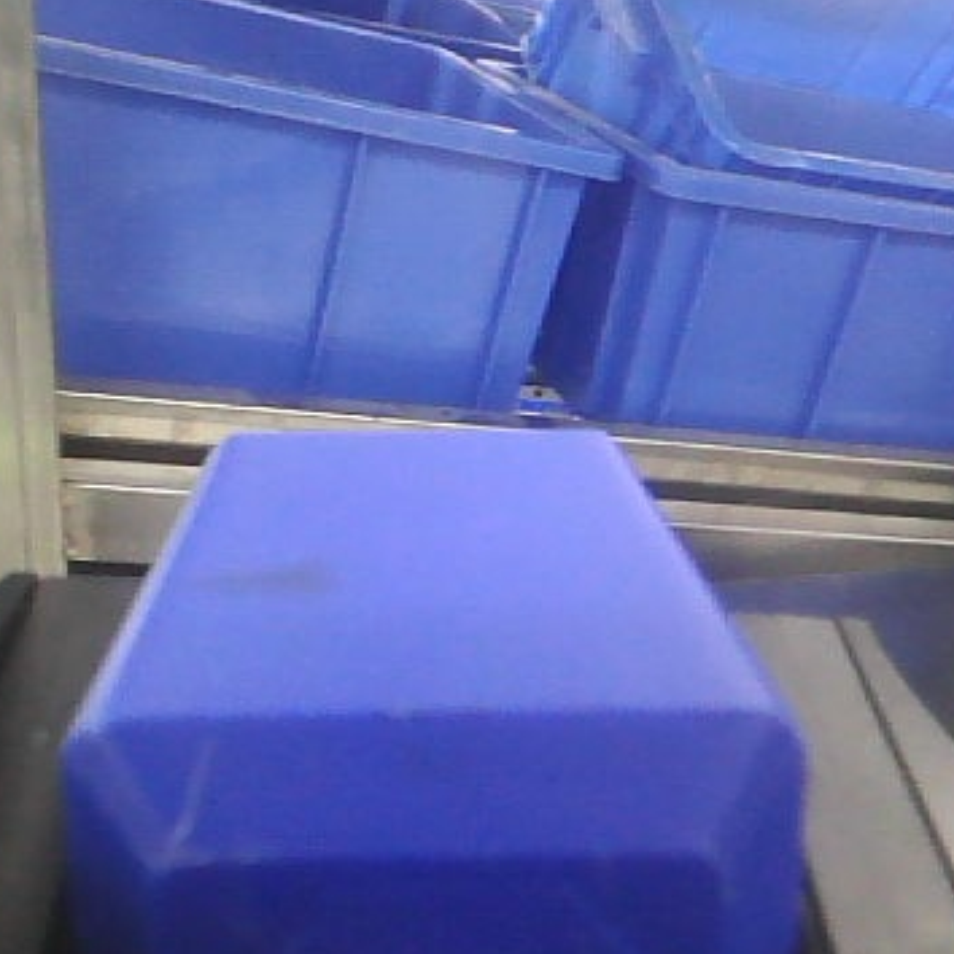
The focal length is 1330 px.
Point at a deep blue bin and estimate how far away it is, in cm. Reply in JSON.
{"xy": [437, 761], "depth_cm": 7.4}
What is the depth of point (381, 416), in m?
0.687
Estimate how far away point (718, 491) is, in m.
0.756
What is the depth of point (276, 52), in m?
0.934
